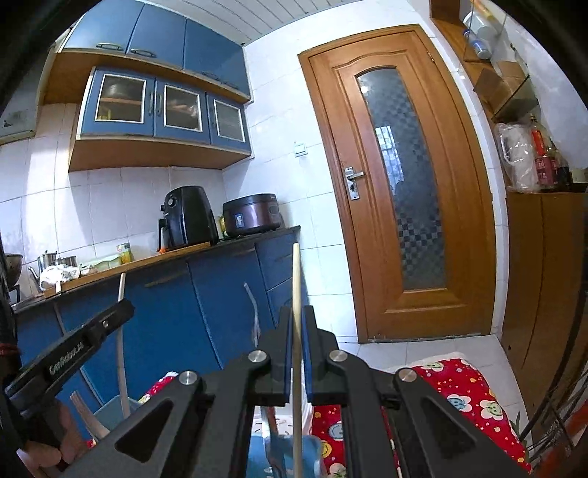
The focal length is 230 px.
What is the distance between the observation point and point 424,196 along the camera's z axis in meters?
1.000

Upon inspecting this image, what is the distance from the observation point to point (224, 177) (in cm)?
154.3

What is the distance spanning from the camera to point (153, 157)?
3.049 ft

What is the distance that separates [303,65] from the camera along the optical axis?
1.079m

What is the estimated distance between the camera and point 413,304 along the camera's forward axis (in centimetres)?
113.0

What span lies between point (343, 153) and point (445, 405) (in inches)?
49.88

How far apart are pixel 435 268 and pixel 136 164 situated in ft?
5.596

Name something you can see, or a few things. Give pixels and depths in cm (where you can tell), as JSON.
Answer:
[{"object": "teal holder", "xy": [278, 456]}, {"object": "wooden chopstick", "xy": [296, 272]}, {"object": "red flowered cloth", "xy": [466, 389], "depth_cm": 19.1}]

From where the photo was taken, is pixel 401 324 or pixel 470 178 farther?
pixel 401 324

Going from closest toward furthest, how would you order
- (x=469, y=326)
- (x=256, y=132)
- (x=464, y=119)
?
(x=464, y=119)
(x=469, y=326)
(x=256, y=132)

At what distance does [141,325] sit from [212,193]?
113.9cm

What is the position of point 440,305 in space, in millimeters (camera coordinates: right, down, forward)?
(815, 279, 1052)

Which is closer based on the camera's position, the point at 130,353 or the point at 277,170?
the point at 130,353

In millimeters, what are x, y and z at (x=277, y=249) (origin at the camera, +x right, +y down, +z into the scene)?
(-90, -34, 1173)

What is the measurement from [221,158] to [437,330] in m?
1.698

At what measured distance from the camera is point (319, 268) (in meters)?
1.362

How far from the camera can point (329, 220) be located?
1.270 metres

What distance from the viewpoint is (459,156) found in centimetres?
84.2
